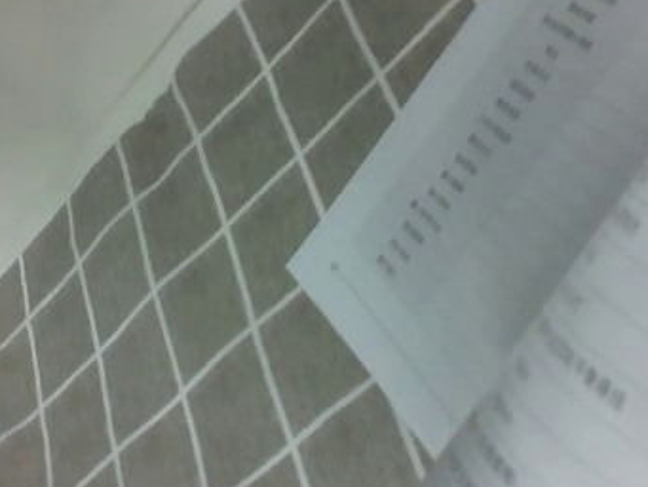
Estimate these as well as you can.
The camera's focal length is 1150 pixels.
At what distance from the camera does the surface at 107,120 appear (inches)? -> 19.3 in
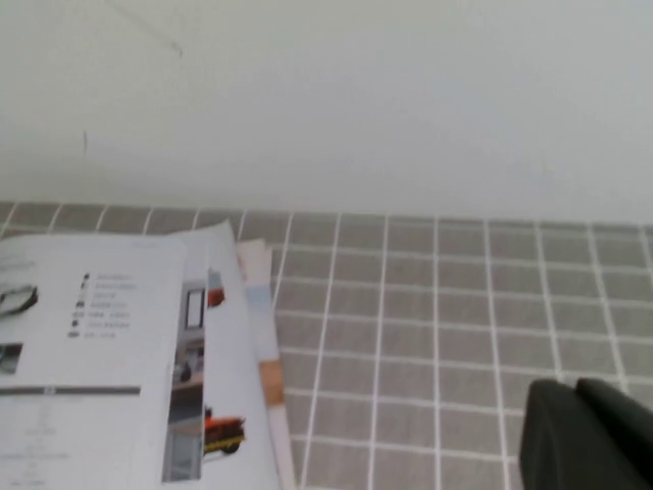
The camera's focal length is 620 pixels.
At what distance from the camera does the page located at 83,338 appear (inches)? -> 20.6 in
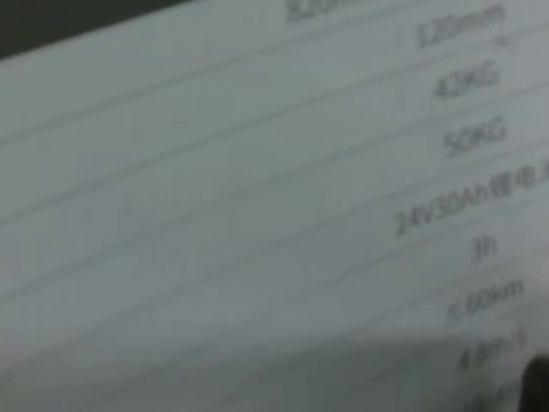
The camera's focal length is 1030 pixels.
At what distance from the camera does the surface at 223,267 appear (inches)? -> 4.0 in
